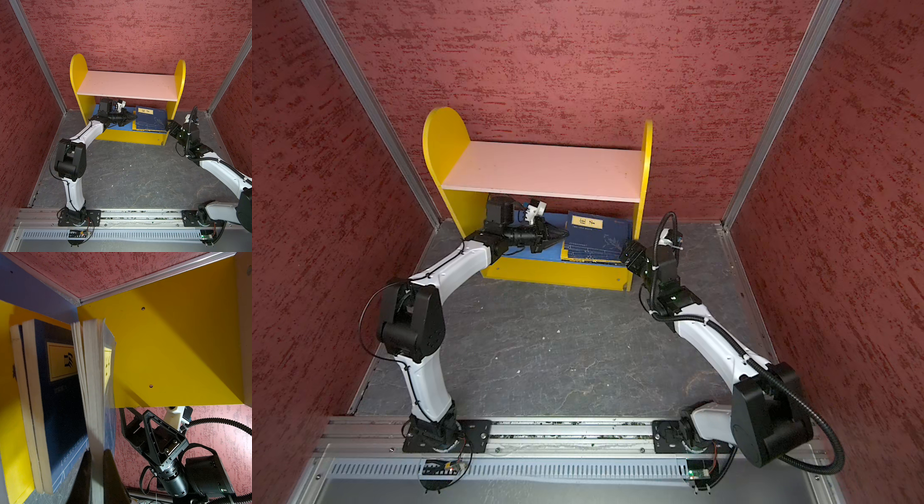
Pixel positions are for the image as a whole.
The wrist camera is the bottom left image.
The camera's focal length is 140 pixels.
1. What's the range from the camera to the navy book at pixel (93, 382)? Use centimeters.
8.1cm.
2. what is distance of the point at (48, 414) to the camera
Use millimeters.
103mm.
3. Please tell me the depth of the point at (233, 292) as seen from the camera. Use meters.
0.239m.
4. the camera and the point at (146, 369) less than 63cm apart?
Yes.
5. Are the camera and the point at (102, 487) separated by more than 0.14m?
No.
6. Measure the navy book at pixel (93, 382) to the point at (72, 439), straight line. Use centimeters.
8.8cm.
